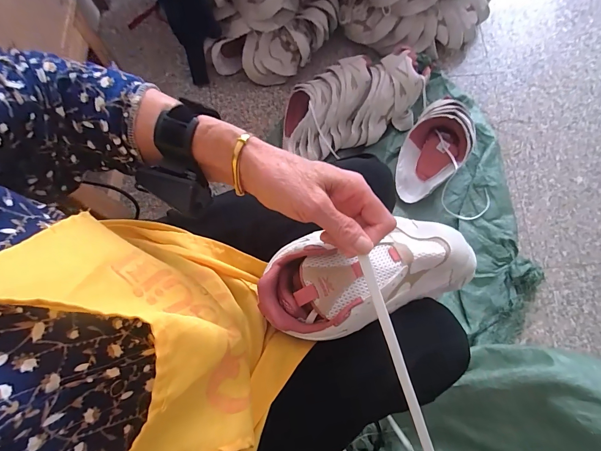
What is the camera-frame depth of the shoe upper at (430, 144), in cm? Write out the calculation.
Edges: (464, 105), (400, 199)
Real size across the view ≈ 30.2 cm
Size in the image = √((464 − 400)² + (199 − 105)²) = 114 px
Focal length ≈ 320 px
Distance from the camera = focal length × real size / size in the image = 320 × 30.2 / 114 = 84.8 cm
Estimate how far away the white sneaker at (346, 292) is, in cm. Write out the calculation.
Edges: (263, 314), (461, 233)
Real size across the view ≈ 25.3 cm
Size in the image = √((461 − 263)² + (314 − 233)²) = 214 px
Distance from the camera = focal length × real size / size in the image = 320 × 25.3 / 214 = 37.8 cm
